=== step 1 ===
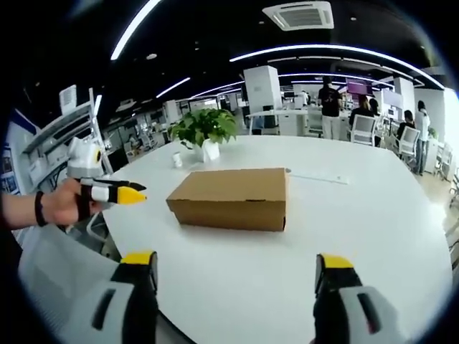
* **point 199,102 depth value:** 577.5 cm
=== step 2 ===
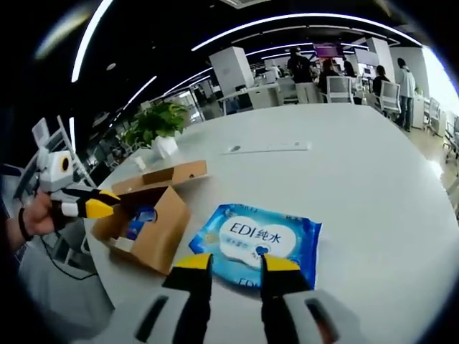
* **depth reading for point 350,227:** 18.1 cm
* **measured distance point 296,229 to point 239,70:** 562.3 cm
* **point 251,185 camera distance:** 34.6 cm
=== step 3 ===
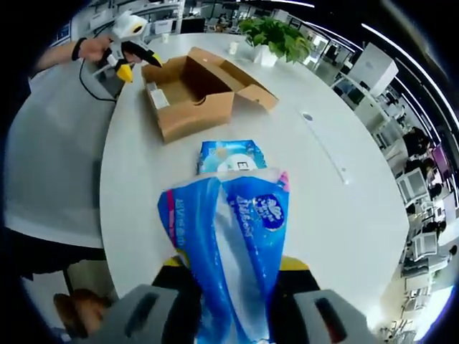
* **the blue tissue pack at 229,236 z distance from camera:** 7.3 cm
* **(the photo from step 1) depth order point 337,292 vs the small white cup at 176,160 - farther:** the small white cup at 176,160
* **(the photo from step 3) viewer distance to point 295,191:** 29.6 cm
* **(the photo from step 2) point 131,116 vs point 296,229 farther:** point 131,116
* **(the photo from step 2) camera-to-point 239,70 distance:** 414.4 cm
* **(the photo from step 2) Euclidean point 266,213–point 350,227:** 14.4 cm
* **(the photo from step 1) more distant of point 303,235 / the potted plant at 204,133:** the potted plant at 204,133
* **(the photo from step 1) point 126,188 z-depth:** 20.5 cm
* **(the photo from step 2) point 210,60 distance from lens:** 409.5 cm
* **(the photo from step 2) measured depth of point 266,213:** 22.3 cm
